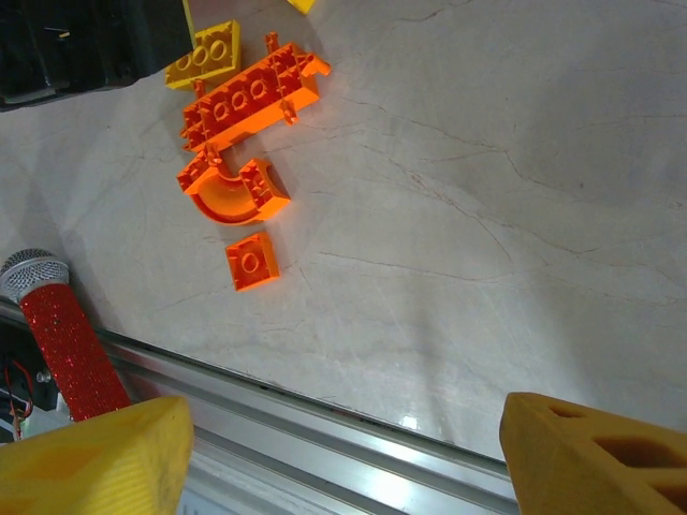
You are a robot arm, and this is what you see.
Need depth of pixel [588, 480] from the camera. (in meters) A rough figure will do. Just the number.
0.06

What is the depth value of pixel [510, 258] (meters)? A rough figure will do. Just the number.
0.22

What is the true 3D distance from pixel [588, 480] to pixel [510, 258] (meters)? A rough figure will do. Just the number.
0.17

